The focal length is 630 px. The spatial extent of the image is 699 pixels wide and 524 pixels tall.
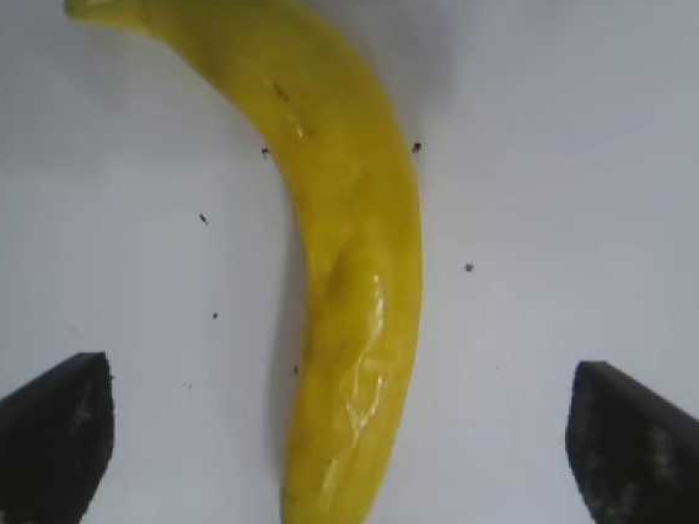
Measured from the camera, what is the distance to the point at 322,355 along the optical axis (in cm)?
18.0

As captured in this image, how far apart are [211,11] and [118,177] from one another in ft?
0.202

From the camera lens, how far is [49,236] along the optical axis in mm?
197

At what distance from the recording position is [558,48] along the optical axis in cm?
19.1

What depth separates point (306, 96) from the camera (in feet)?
0.523

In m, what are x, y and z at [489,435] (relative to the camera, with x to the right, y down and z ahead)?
(0.048, 0.059, 0.221)

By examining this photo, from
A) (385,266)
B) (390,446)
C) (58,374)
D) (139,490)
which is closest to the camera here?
(58,374)

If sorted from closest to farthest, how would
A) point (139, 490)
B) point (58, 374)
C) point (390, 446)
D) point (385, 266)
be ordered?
point (58, 374)
point (385, 266)
point (390, 446)
point (139, 490)

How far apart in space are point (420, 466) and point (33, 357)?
134 mm

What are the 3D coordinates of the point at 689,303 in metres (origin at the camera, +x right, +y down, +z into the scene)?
(0.113, 0.014, 0.212)

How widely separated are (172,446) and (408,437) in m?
0.080

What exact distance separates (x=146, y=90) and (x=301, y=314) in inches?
3.33

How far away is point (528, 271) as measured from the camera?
207 mm

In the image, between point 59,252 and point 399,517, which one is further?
point 399,517

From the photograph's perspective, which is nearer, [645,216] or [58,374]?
[58,374]

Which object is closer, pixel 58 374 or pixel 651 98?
pixel 58 374

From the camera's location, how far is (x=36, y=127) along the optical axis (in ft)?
0.618

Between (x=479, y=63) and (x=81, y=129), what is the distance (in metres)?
0.122

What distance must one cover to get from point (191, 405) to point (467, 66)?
14.1 centimetres

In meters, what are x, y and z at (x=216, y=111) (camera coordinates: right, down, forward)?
(-0.040, -0.046, 0.190)

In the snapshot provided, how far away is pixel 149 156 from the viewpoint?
192 mm

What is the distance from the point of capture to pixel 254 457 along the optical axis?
0.218 meters

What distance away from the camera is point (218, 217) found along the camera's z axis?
198 millimetres
